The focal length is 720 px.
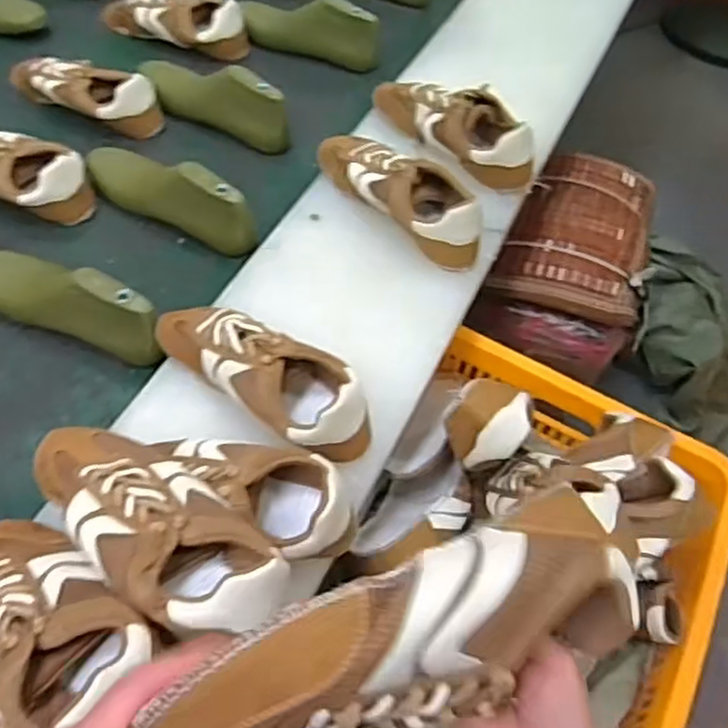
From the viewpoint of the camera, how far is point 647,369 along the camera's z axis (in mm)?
1694

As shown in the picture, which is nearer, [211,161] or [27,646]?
[27,646]

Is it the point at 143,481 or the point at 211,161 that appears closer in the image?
the point at 143,481

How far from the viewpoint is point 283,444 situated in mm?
634

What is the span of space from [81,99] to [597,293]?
2.500 feet

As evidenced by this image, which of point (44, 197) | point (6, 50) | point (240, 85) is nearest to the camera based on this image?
point (44, 197)

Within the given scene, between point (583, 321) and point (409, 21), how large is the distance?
0.639 metres

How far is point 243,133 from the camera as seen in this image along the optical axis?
97.3 cm

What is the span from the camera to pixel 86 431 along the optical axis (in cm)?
57.3

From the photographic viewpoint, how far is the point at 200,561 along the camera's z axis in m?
0.526

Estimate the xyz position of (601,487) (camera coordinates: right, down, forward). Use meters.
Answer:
(0.224, 0.117, 0.684)

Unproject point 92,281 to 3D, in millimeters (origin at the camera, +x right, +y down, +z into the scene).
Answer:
(-279, -85, 725)

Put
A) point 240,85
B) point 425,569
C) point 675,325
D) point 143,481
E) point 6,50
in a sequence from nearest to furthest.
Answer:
point 425,569 < point 143,481 < point 240,85 < point 6,50 < point 675,325

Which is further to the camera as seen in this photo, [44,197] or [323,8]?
[323,8]

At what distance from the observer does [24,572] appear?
510 millimetres

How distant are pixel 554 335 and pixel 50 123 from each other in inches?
31.04

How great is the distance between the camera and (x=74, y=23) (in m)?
1.150

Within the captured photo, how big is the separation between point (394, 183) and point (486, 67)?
428 mm

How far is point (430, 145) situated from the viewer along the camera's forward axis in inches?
36.88

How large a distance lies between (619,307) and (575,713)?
77.0cm

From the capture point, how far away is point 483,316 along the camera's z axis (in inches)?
43.58

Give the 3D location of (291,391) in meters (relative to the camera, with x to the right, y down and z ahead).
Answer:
(-0.070, 0.027, 0.682)

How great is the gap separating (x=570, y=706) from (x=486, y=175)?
28.30 inches
